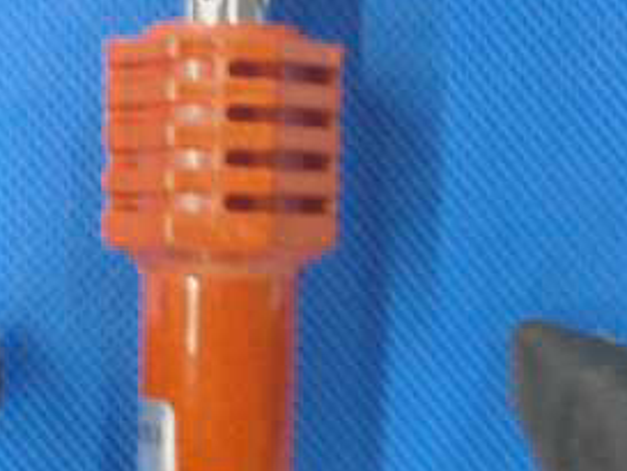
What's the camera's distance to the spot at (600, 228)? Use millimeters. Use a full sentence.
The scene depth at the spot at (600, 228) is 167 millimetres.
Which of the spot at (143, 120) and the spot at (368, 460) is at the front, depth-wise? Use a full sentence.
When the spot at (143, 120) and the spot at (368, 460) are compared by distance to the camera, the closer is the spot at (143, 120).
From where this photo was taken, how far away is the soldering iron at (212, 414)? Use millimeters. Use a full sentence.
The distance from the camera to the soldering iron at (212, 414) comes out to 137 millimetres.
How far do you reckon the soldering iron at (212, 414) is from the spot at (483, 12)? Use millimeters. Use a full sentence.
A straight line from the soldering iron at (212, 414) to the spot at (483, 12) would be 58 millimetres long.
